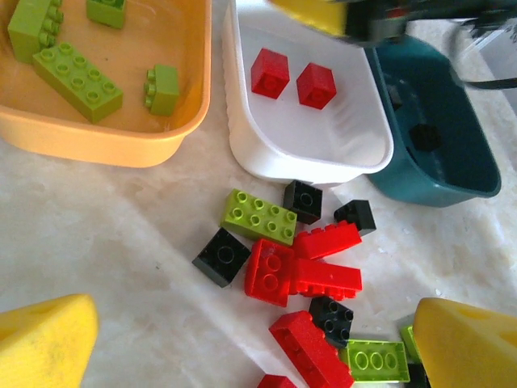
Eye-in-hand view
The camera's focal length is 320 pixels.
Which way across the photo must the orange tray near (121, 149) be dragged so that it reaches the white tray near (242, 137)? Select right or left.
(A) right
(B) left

(A) right

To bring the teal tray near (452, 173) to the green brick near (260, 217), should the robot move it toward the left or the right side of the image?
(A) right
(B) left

(B) left

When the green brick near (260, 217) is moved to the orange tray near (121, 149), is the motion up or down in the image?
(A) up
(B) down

(A) up

